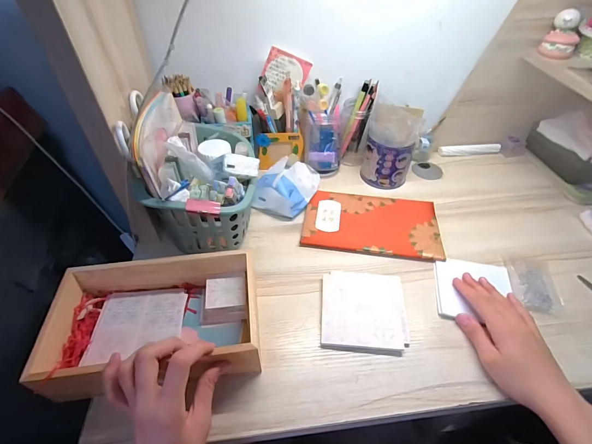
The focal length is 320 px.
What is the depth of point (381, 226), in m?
0.522
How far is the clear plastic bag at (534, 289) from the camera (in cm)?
45.4
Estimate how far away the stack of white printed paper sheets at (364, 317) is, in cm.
41.9
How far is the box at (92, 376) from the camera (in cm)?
37.2
